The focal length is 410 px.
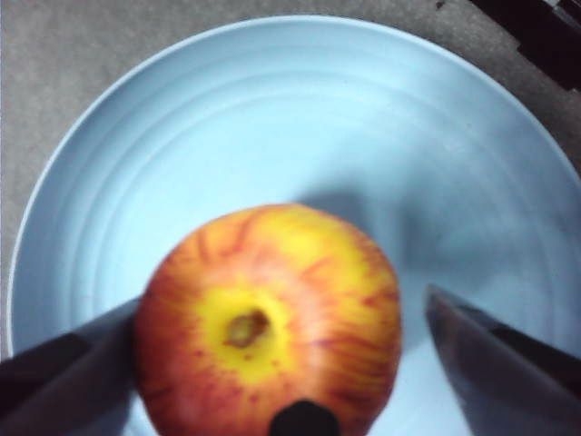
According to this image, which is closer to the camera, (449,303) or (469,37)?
(449,303)

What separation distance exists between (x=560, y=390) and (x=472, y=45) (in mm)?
117

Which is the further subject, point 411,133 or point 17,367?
point 411,133

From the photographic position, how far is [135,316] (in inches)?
4.13

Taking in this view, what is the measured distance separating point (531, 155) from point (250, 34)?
97 millimetres

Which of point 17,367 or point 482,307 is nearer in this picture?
point 17,367

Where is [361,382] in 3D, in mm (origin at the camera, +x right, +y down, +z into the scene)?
(13, 34, 85)

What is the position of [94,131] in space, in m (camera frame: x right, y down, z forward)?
(-0.070, -0.029, 0.141)

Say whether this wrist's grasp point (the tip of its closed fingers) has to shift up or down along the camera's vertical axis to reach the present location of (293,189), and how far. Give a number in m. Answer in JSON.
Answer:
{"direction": "up", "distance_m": 0.036}

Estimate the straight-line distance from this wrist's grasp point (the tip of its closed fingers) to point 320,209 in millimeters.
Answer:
36

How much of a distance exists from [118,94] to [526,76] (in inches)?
5.53

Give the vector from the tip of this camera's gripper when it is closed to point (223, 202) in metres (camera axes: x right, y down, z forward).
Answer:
(-0.029, -0.032, 0.025)

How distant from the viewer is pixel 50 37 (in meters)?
0.17

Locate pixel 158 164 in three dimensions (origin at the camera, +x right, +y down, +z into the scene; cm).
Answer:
(-5.2, -2.0, 15.4)

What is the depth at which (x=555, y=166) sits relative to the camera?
12.5 cm

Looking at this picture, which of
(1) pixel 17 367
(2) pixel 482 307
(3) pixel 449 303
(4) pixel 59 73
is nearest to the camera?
(1) pixel 17 367

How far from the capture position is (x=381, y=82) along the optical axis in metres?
0.14

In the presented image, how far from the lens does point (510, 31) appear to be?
0.14 meters

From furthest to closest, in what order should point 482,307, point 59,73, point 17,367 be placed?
point 59,73 > point 482,307 > point 17,367

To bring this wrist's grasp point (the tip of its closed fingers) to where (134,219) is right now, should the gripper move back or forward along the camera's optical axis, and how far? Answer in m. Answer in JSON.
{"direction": "forward", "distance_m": 0.024}

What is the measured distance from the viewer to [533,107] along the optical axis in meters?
0.14

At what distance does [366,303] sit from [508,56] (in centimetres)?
11.3

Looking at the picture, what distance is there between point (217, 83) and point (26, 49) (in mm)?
94

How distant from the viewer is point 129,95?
139 millimetres

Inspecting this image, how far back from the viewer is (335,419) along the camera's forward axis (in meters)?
0.07

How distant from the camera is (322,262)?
0.09 m
